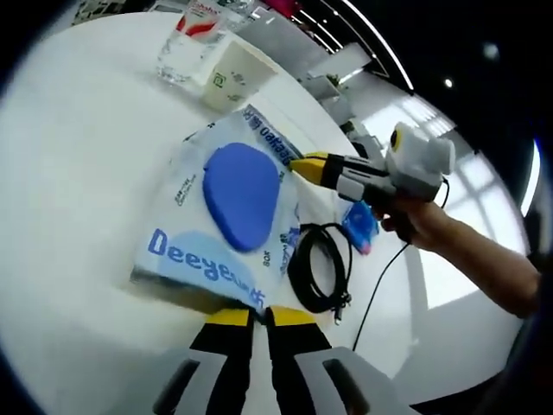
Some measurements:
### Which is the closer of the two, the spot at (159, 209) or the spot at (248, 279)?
The spot at (159, 209).

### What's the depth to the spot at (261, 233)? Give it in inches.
5.9 inches.

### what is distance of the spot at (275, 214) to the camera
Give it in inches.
6.9 inches.

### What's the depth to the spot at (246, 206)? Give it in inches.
5.9 inches.

